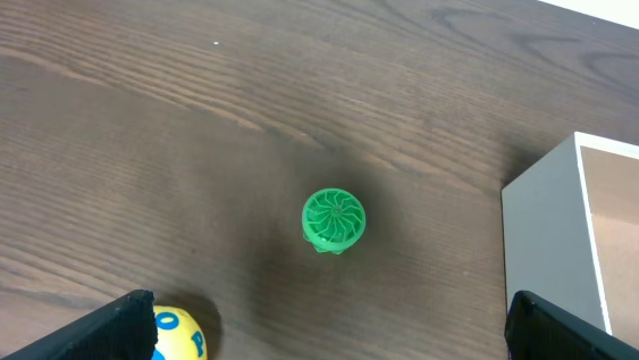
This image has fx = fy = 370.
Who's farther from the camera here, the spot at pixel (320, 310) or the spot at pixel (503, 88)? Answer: the spot at pixel (503, 88)
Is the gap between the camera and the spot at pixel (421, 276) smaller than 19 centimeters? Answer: no
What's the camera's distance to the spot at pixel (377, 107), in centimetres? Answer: 38.9 centimeters
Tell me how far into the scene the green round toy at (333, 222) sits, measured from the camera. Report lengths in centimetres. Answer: 29.3 centimeters
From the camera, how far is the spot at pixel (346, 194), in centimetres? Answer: 30.7 centimeters
